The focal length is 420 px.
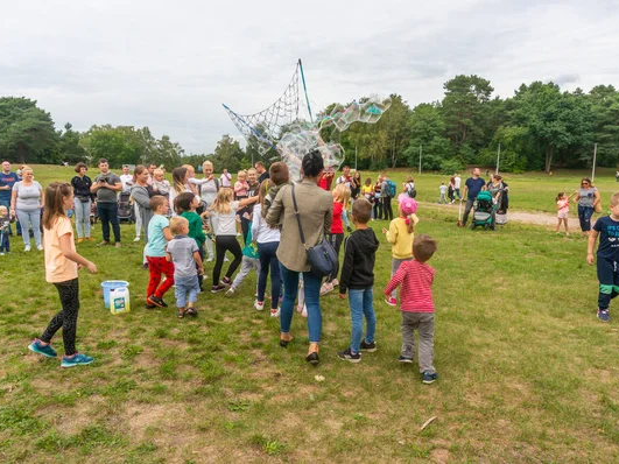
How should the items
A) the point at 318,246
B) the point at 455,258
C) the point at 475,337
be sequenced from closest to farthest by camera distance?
the point at 318,246 < the point at 475,337 < the point at 455,258

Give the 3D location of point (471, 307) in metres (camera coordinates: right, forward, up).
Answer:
(2.42, 6.42, -1.13)

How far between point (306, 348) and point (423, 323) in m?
1.41

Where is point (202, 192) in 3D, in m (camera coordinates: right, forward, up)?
(-2.23, 8.67, 0.81)

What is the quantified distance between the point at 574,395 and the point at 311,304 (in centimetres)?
260

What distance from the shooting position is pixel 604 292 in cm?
591

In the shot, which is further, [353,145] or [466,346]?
[353,145]

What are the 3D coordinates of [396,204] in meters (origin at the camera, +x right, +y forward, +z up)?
(4.56, 22.25, 1.43)

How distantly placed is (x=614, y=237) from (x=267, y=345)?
189 inches

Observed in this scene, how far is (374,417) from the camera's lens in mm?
3596

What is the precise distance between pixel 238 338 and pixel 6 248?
7399 mm

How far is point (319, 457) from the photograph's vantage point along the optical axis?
10.1ft

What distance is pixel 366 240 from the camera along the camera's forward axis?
4636 mm

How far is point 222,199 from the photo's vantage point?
21.5 ft

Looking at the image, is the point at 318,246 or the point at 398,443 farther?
the point at 318,246

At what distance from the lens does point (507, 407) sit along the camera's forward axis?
12.5 ft

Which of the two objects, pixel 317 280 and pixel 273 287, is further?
pixel 273 287

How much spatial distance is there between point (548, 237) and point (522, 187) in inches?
1080

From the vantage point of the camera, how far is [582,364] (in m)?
4.66

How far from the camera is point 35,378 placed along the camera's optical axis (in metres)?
4.05

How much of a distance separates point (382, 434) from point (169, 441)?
1.66 meters

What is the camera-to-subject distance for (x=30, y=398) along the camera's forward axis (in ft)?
12.1

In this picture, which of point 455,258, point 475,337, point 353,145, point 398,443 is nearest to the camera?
point 398,443
